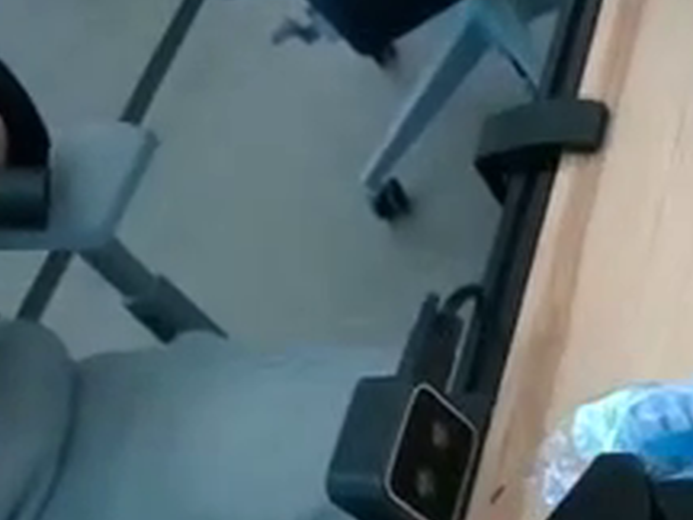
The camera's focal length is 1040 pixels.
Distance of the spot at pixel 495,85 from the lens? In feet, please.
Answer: About 5.8 feet.
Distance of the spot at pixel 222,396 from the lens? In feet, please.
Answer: About 2.5 feet.
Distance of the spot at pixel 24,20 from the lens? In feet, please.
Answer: About 9.2 feet.
